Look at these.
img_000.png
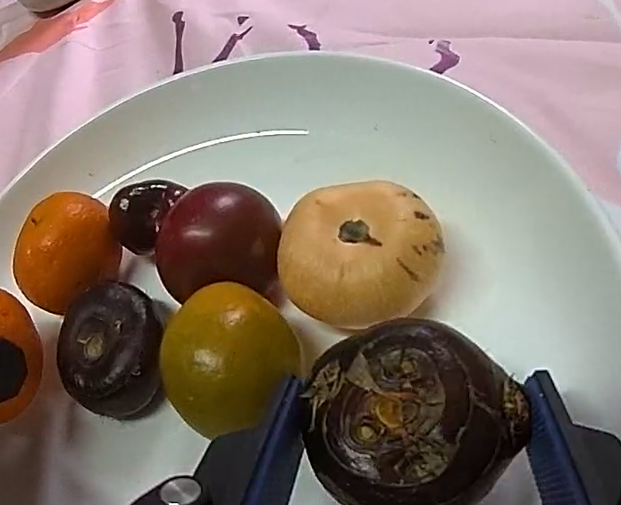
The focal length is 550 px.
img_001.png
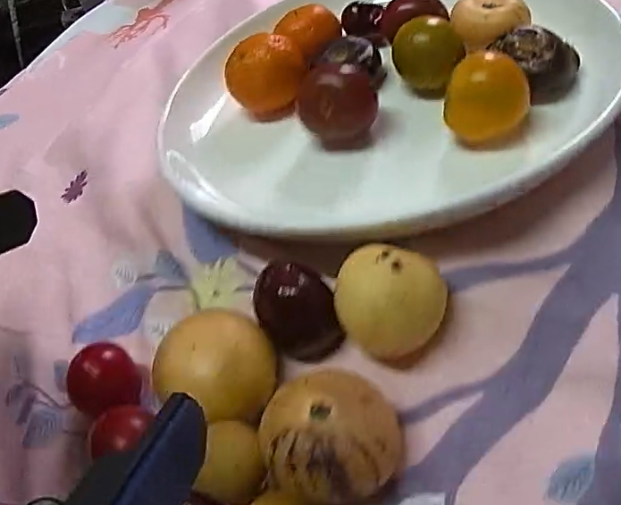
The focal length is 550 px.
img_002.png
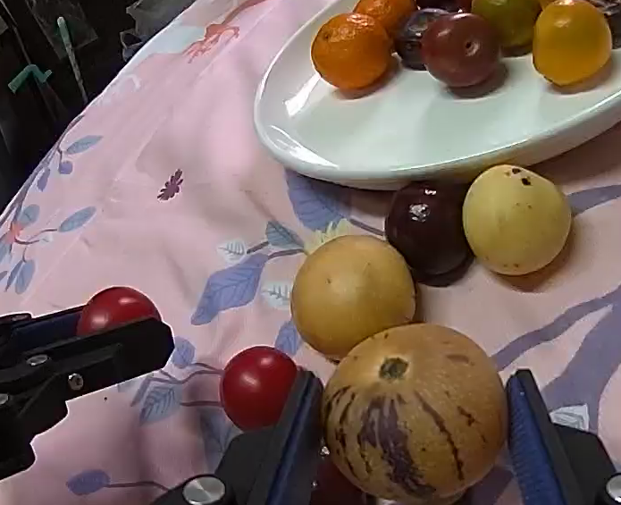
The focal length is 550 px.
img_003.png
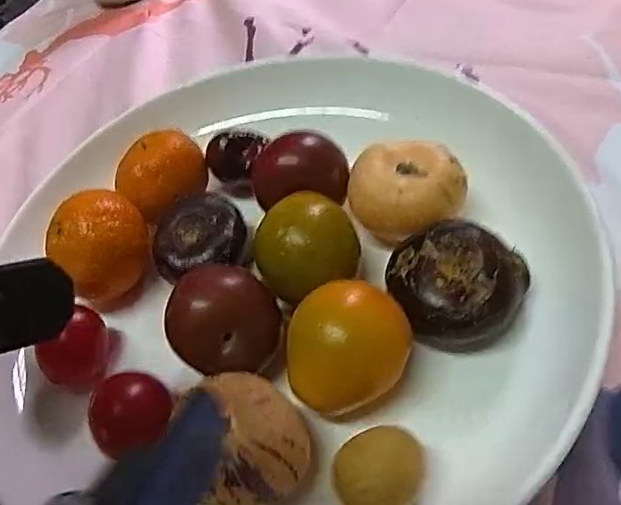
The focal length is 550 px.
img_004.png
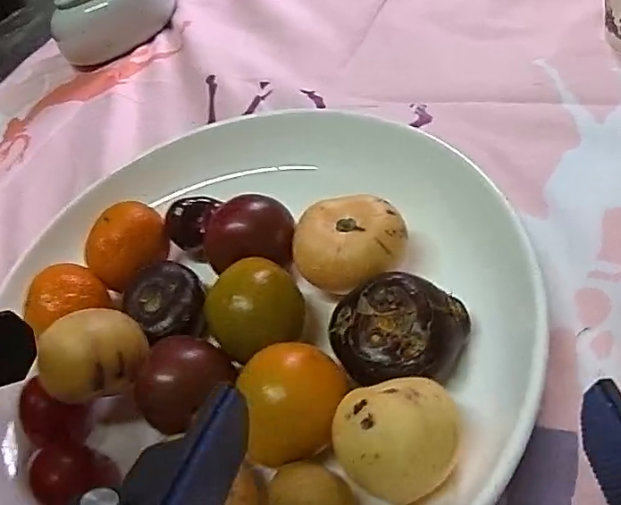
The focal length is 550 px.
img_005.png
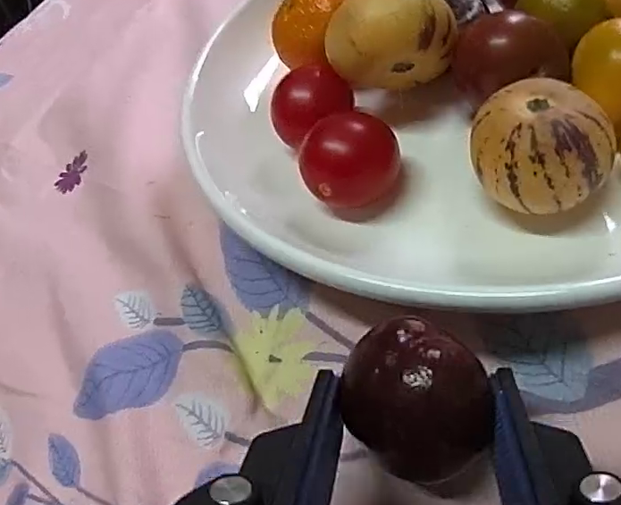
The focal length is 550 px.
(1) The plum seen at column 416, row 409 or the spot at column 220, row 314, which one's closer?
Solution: plum seen at column 416, row 409
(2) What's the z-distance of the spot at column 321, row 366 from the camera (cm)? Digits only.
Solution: 15.8
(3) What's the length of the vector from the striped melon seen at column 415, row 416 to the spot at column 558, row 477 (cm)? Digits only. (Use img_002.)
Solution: 3.4
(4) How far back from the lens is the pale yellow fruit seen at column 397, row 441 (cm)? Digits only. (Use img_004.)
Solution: 14.5
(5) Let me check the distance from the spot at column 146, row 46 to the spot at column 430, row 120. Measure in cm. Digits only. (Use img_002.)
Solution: 50.7
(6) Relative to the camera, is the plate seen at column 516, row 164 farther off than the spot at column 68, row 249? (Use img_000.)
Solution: No.
